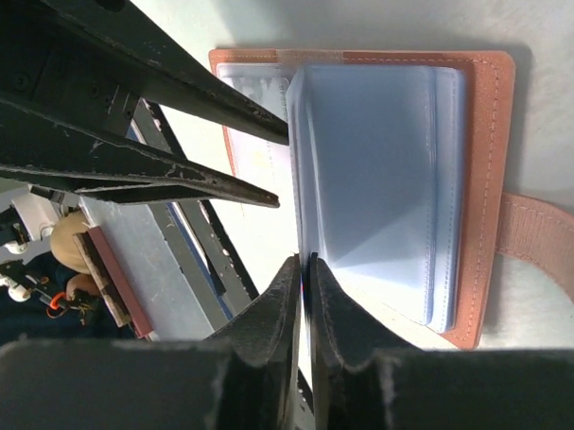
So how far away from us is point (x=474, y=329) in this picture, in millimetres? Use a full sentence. The z-distance from the camera to point (x=474, y=329) is 143 mm.
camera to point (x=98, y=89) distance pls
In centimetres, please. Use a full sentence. From where the picture was taken, point (x=98, y=89) is about 16.2 cm away.
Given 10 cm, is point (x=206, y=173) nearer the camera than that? no
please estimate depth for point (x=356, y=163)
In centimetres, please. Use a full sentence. Along the camera's viewing axis, point (x=356, y=163) is 14.6 cm out.
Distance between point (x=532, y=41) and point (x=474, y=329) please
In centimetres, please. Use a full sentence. From point (x=532, y=41) to point (x=474, y=329) it is 9.6 cm.
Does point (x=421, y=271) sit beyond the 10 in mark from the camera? no
